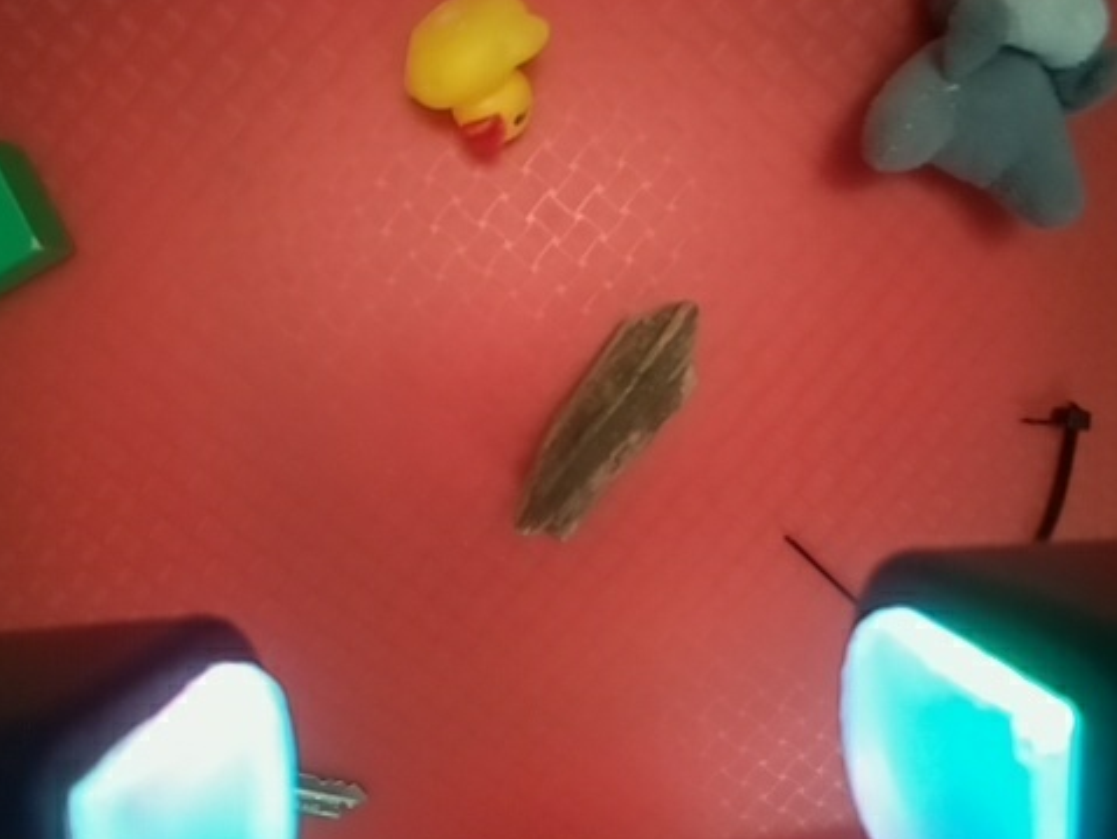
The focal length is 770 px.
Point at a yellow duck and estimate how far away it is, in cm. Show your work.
Location: (468, 47)
Endpoints: (427, 17), (531, 100)
Size in pixels = √((531 − 427)² + (100 − 17)²) = 133 px
Physical size ≈ 2.8 cm
Depth = focal length × physical size / size in pixels = 770 × 2.8 / 133 = 16.2 cm
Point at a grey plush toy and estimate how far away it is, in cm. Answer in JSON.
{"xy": [977, 103], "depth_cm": 15.8}
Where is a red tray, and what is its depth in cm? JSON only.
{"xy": [267, 410], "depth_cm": 18.7}
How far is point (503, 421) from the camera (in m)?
0.19
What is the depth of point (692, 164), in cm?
18.9
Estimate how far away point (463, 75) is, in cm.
16.4
